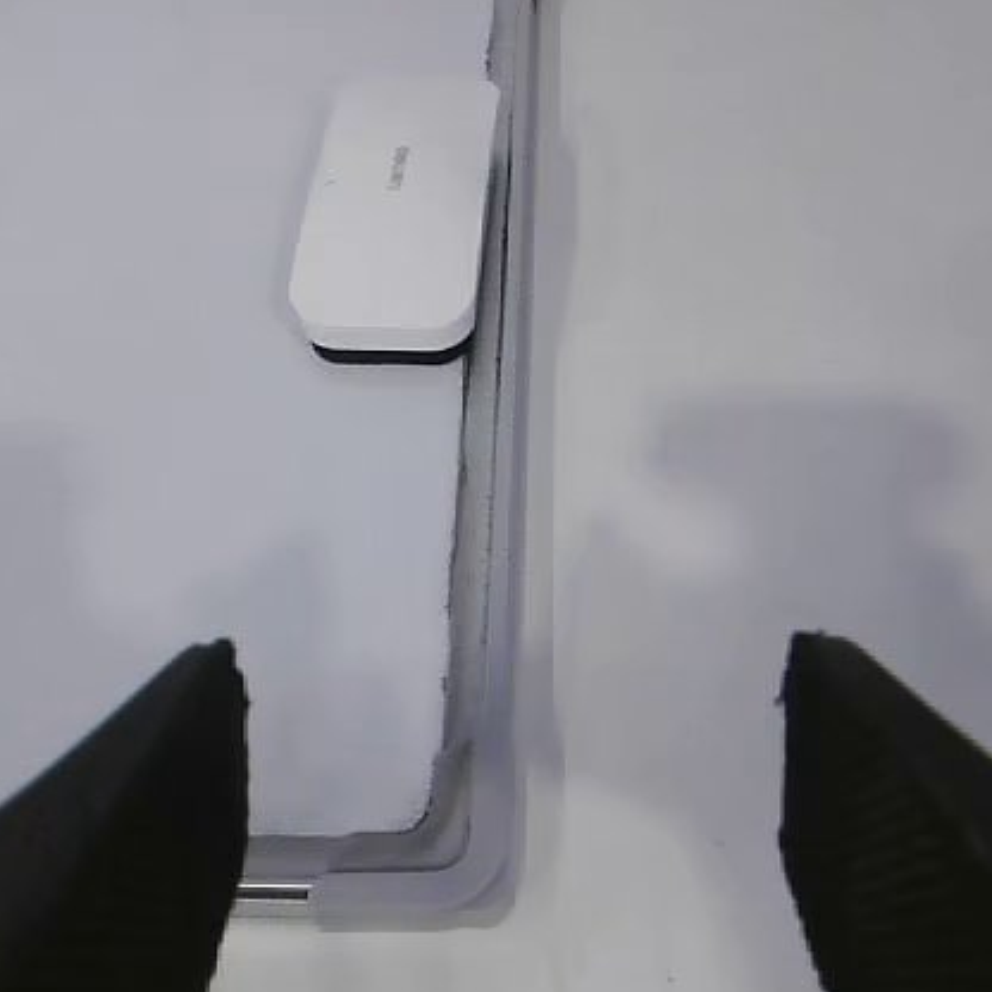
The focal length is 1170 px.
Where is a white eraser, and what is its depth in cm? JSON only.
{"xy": [389, 246], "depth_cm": 39.0}
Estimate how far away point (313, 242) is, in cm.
39.0
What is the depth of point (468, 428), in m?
0.365
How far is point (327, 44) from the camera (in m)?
0.496
